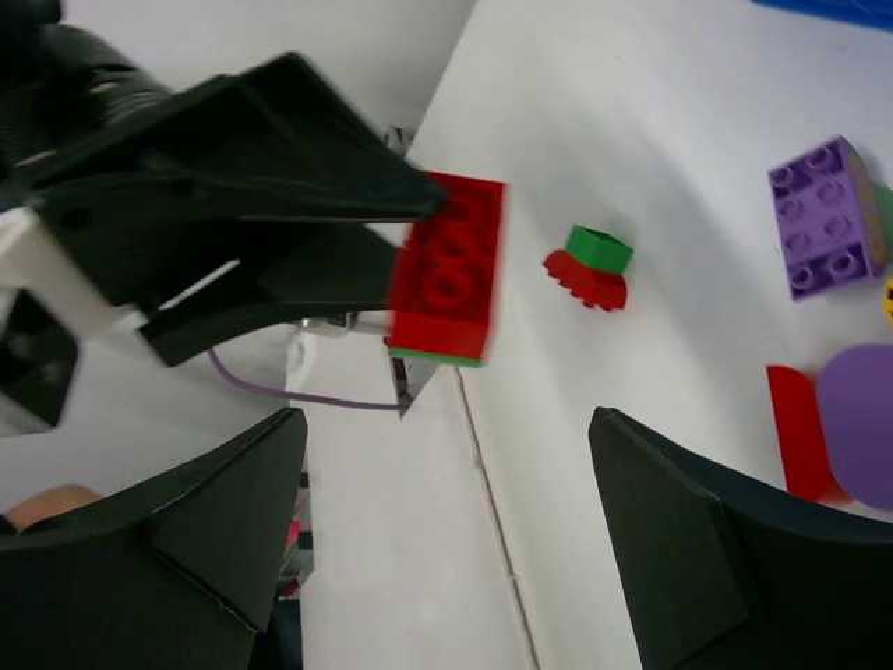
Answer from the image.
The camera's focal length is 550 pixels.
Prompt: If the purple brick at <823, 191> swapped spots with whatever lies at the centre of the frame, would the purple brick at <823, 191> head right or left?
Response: left

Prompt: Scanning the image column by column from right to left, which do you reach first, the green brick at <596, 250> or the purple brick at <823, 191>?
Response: the purple brick

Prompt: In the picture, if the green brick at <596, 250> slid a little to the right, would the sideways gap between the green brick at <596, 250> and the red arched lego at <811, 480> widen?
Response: no

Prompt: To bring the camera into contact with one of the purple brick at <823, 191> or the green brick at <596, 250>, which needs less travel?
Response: the purple brick

